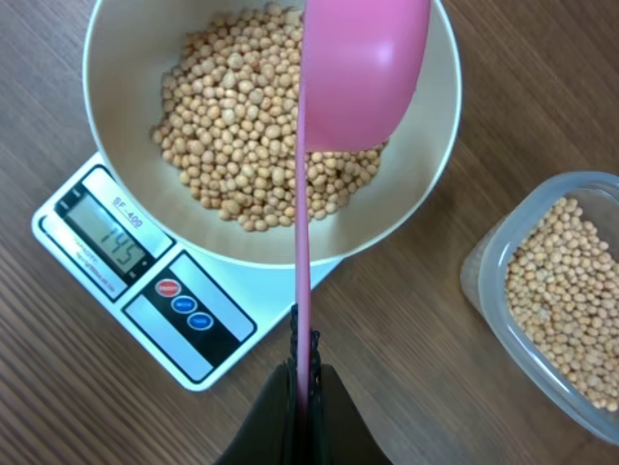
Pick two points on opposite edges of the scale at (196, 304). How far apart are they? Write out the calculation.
True size ≈ 15.1 cm
Edges: (79, 169), (254, 344)
Apparent size = √((254 - 79)² + (344 - 169)²) = 247 px
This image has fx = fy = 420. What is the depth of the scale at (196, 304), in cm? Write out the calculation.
Depth = focal length · true size / apparent size = 420 · 15.1 / 247 = 25.7 cm
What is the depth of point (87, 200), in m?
0.254
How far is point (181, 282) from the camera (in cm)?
25.8
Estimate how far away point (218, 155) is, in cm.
22.6
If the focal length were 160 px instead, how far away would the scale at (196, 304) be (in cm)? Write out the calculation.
Depth = focal length · true size / apparent size = 160 · 15.1 / 247 = 9.8 cm
